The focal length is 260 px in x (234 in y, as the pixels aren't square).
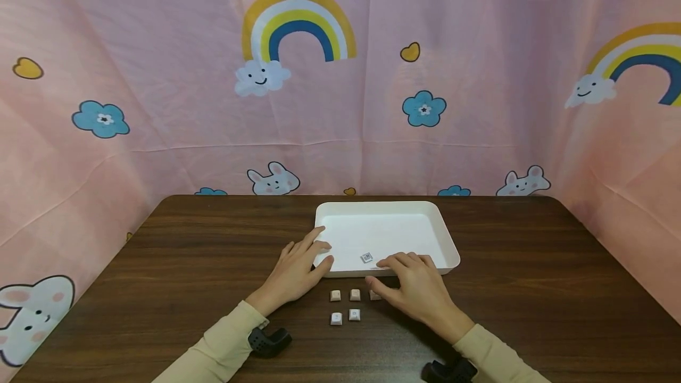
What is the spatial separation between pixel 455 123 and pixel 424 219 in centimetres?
23.5

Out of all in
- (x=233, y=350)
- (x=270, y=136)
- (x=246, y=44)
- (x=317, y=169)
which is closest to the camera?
(x=233, y=350)

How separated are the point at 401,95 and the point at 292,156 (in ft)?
0.88

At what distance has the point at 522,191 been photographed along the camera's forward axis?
26.21 inches

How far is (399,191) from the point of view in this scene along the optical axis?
65.5cm

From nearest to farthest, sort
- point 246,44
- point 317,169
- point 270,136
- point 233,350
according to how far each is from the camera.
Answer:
point 233,350 < point 246,44 < point 270,136 < point 317,169

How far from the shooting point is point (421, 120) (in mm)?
524

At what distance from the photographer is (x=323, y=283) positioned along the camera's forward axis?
451 millimetres

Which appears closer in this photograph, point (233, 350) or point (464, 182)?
point (233, 350)

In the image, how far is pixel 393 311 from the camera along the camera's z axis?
0.43 meters

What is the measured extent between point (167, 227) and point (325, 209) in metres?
0.35

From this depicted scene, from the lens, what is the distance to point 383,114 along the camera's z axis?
0.51 metres

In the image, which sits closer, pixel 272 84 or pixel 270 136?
pixel 272 84

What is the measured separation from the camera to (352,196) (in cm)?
66.5

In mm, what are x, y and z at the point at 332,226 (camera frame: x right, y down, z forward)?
(-38, 86, 556)

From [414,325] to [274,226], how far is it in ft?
1.15

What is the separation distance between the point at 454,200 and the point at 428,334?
372 mm

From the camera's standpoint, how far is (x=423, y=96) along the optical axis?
19.35 inches

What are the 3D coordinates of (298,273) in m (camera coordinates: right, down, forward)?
(-0.085, 0.150, 0.417)

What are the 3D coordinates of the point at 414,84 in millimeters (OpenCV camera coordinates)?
(119, -219, 473)

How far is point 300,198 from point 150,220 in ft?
1.13

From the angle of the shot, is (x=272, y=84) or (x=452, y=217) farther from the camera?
(x=452, y=217)

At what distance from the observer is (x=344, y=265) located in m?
0.56
